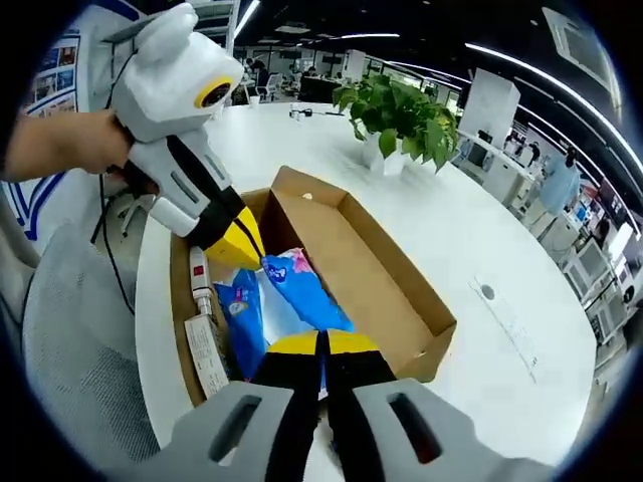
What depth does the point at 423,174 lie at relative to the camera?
67.0 centimetres

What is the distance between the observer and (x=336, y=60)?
4.64 m

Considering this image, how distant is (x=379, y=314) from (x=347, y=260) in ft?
0.27

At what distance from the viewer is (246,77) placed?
12.903 feet

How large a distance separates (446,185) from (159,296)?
845mm

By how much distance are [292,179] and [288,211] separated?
0.227 ft

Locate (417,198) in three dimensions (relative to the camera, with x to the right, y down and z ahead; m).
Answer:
(0.259, -0.106, 0.533)

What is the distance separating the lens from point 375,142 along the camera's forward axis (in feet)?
1.74

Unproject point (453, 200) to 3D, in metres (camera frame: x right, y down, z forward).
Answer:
(0.414, -0.117, 0.572)

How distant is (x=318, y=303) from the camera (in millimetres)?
147

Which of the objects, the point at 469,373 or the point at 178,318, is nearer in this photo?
the point at 178,318

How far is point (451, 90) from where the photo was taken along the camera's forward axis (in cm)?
391.5

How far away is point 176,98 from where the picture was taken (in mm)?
73

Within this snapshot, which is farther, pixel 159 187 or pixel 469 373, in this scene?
pixel 469 373

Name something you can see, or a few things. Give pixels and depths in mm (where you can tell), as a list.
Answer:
- potted plant [397,105]: 399 mm
- box [387,286]: 279 mm
- white carton [208,353]: 154 mm
- grey chair [70,350]

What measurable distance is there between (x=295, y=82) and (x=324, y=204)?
5.88 meters

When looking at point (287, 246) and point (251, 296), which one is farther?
point (287, 246)

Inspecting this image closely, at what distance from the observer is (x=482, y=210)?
572mm
